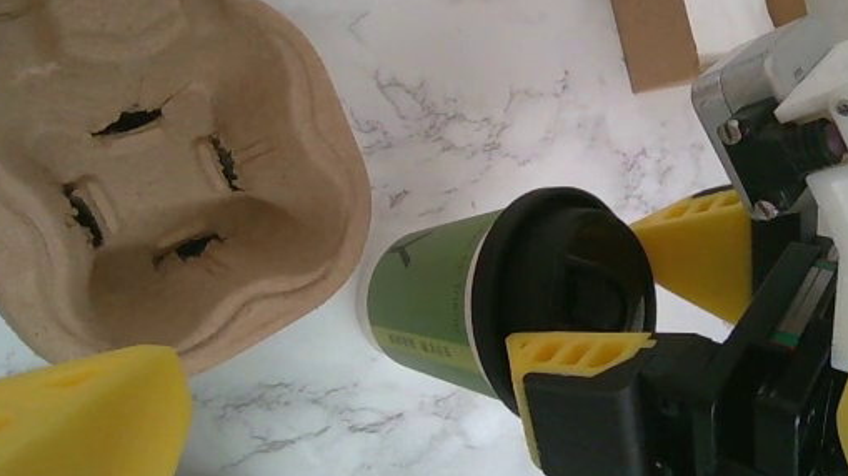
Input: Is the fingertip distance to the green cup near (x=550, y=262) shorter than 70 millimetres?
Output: No
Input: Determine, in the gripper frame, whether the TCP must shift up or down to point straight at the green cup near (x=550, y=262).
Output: Down
